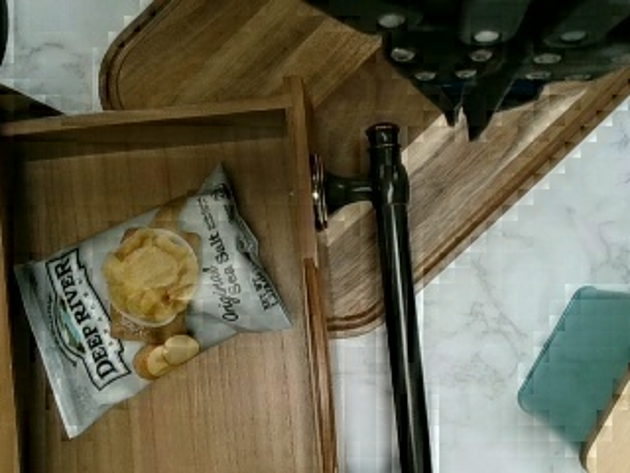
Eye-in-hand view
Distance (point (556, 245), the black bar handle located at (396, 296)) (inches)	6.3
camera-to-point (556, 245) distance (inches)	18.8
range to the black bar handle located at (396, 296) (inches)	15.9
3D dist point (593, 251) to point (331, 282) (inches)	8.3
camera depth of point (89, 156) (inches)	18.9
Distance (point (613, 243), point (89, 156)) (inches)	16.4
